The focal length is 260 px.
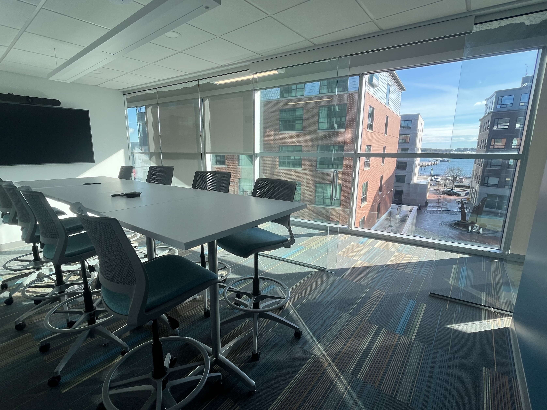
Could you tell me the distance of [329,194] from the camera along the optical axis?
320 cm

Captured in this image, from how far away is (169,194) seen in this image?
8.14 feet

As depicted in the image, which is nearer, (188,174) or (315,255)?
(315,255)

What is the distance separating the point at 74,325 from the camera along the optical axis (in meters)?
1.94

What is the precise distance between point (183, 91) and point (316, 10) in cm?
346

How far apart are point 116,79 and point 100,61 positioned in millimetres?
2048

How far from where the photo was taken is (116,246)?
3.61 feet

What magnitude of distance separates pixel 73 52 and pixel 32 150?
201 centimetres

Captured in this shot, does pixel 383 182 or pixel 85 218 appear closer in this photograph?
pixel 85 218

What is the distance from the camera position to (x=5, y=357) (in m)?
1.79

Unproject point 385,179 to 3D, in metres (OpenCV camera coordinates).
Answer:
(1.97, -0.46, 4.86)

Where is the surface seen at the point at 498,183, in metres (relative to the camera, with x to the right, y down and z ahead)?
(2.08, -0.20, 2.60)

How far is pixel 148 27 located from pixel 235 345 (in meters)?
2.74

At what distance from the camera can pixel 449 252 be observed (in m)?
3.91

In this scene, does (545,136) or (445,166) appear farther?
(445,166)

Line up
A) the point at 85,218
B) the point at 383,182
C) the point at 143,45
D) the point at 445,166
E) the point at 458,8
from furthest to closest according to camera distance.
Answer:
the point at 383,182
the point at 445,166
the point at 143,45
the point at 458,8
the point at 85,218

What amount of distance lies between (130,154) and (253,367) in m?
5.76

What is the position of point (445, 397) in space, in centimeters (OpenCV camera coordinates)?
(101, 114, 164)

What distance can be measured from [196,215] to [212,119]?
12.4 feet

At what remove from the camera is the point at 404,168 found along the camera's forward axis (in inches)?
179

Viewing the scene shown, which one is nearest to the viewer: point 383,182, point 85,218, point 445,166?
point 85,218

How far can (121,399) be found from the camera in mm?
1519

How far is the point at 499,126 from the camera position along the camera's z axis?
2480 millimetres
